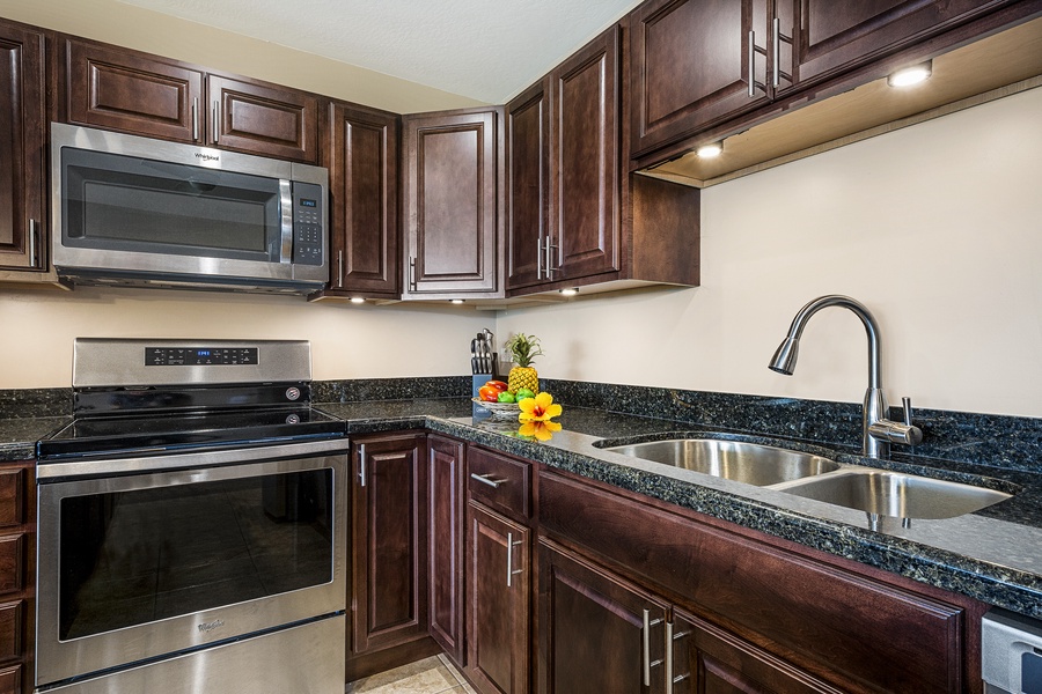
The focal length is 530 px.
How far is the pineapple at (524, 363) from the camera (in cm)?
213.1
